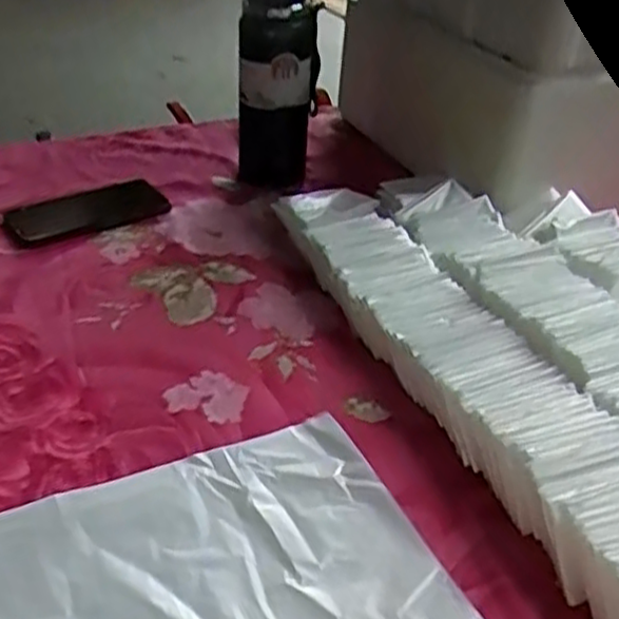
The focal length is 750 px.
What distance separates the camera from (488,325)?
23.35 inches

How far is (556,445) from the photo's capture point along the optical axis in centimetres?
49.0

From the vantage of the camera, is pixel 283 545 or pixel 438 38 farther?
pixel 438 38

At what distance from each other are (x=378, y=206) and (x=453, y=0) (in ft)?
0.694

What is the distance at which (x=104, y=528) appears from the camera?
45.4cm

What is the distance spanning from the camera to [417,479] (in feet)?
1.690

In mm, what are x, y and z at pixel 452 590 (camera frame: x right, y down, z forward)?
(83, 162, 440)

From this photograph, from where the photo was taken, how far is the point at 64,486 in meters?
0.485

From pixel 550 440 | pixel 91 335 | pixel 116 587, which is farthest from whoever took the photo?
pixel 91 335

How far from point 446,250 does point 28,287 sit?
1.203 feet

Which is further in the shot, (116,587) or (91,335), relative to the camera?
(91,335)

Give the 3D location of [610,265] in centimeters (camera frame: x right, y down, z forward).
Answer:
(24.9, -3.7, 63.5)

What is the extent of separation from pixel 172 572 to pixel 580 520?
0.239m

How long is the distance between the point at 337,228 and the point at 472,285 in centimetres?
13.7

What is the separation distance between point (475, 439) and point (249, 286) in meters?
0.263

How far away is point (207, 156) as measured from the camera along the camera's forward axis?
866 millimetres

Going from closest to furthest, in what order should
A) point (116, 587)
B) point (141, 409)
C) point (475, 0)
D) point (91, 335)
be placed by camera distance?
point (116, 587), point (141, 409), point (91, 335), point (475, 0)

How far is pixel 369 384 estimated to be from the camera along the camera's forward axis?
58.7 cm

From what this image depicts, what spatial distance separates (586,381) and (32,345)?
423 mm

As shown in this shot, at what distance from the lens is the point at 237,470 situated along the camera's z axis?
0.502 metres

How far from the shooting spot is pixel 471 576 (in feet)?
1.500

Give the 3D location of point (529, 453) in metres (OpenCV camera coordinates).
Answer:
(0.139, 0.091, 0.483)

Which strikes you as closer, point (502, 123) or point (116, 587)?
point (116, 587)
